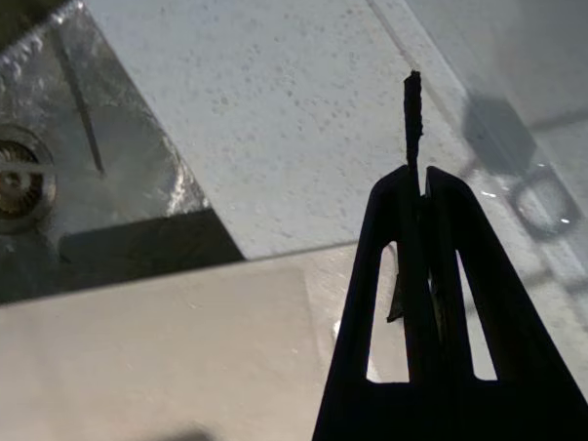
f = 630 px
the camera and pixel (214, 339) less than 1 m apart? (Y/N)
Y.

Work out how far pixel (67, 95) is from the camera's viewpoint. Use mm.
722 mm.

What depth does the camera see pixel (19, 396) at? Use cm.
48.9 cm.

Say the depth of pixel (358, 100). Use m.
0.431 m.

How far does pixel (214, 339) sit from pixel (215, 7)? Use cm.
23.7 cm.

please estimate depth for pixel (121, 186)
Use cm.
70.0 cm.

